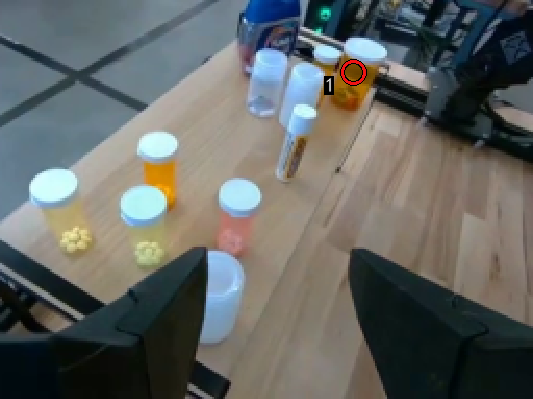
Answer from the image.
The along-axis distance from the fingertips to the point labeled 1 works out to 31.2 centimeters.
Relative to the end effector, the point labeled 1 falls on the right.
